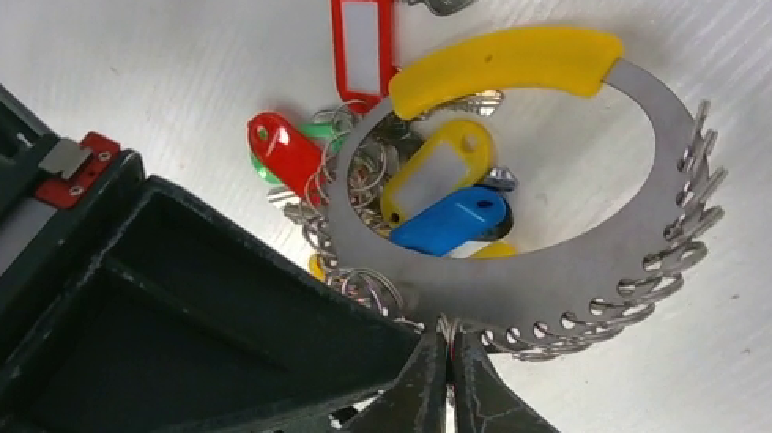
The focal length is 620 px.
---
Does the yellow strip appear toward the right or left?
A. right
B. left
A.
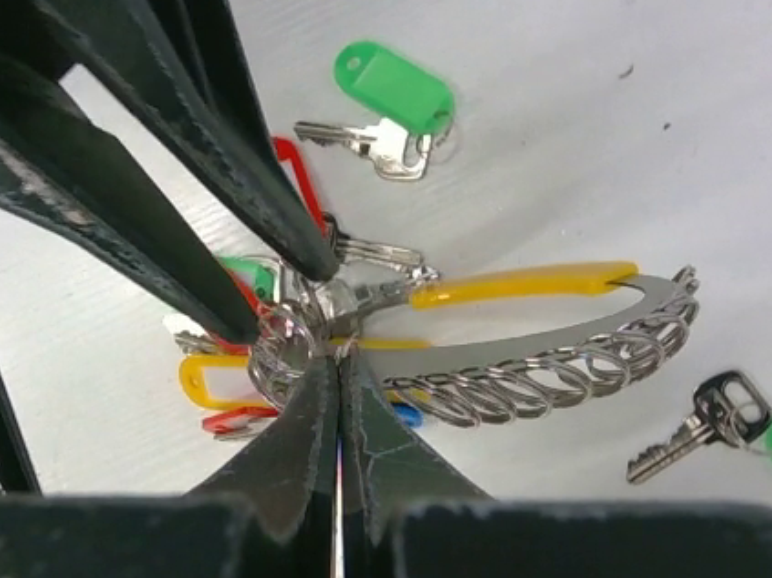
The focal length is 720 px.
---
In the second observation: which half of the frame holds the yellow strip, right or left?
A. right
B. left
A.
